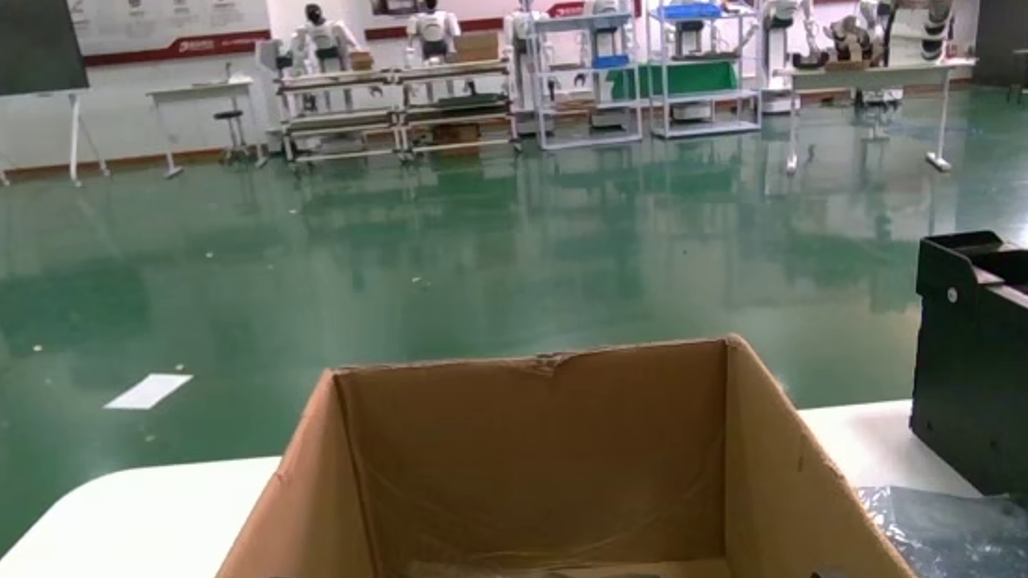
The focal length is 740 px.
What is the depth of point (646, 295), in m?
3.196
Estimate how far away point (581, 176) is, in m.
5.243
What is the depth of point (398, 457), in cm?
43.9
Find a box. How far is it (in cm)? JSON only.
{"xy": [666, 461], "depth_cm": 44.6}
